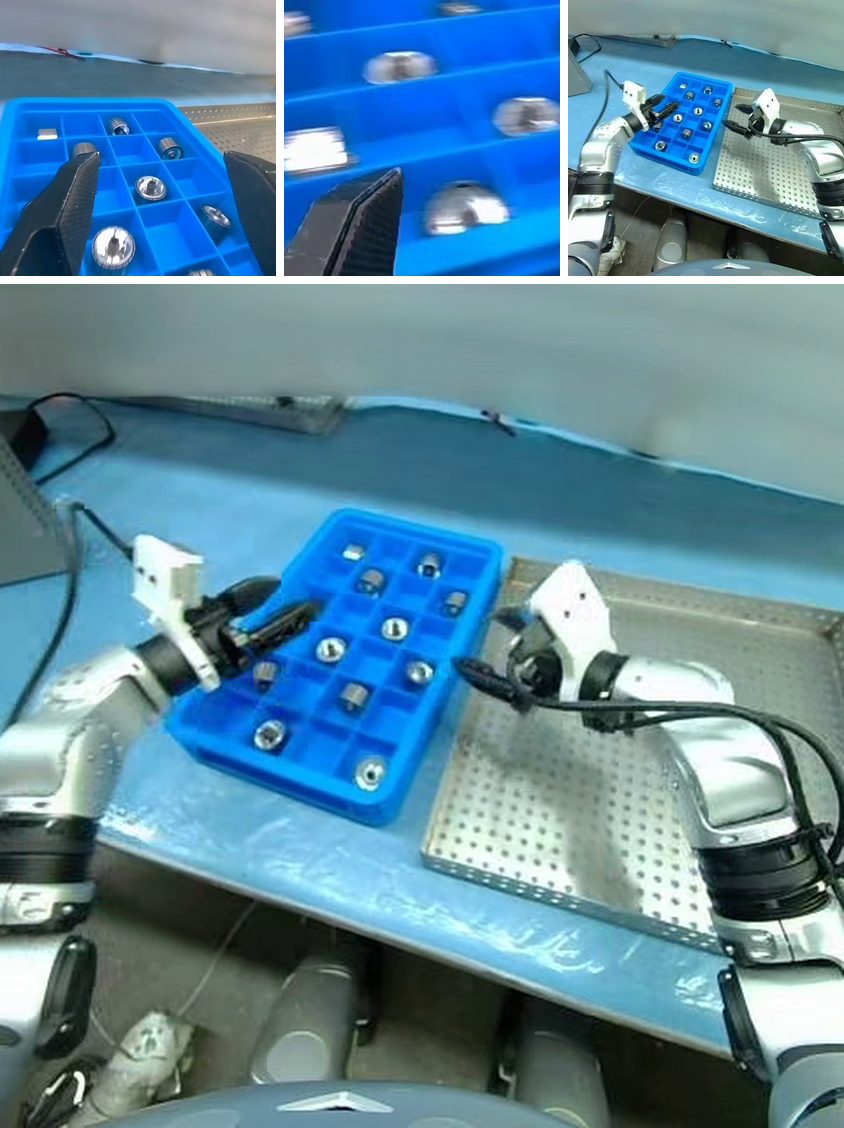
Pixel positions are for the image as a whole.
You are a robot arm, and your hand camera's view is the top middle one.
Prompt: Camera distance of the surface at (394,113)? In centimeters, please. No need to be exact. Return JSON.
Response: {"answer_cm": 24}

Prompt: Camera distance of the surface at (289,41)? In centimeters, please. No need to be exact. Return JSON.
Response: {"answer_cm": 26}

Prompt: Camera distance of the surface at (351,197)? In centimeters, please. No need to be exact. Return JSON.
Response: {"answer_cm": 8}

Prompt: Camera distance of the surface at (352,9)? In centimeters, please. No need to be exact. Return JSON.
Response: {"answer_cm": 30}

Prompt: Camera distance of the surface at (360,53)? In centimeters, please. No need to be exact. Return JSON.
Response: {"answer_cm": 27}

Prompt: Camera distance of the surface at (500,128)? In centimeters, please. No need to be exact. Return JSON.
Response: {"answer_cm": 23}

